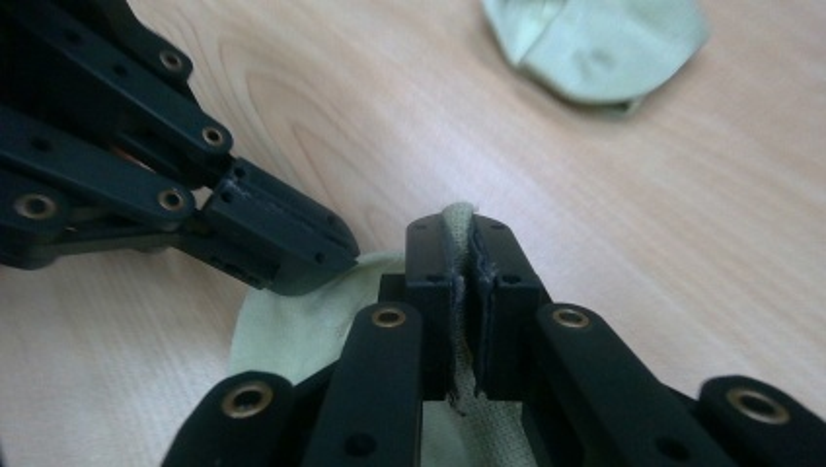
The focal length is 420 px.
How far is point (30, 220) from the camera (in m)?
0.073
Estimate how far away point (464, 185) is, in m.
0.156
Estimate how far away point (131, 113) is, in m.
0.094
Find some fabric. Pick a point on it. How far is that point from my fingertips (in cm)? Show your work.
Where the fingertips would meet: at (445, 265), depth ≈ 11.2 cm
Fabric: at (600, 49), depth ≈ 17.0 cm
Forward = object depth − fingertip depth = 17.0 − 11.2 = 5.8 cm
Right of the fingertips ≈ 6.8 cm
Down from the fingertips ≈ -8.3 cm
Distance = √(forward² + right² + down²) = √(5.8² + 6.8² + (-8.3)²) = 12.2 cm
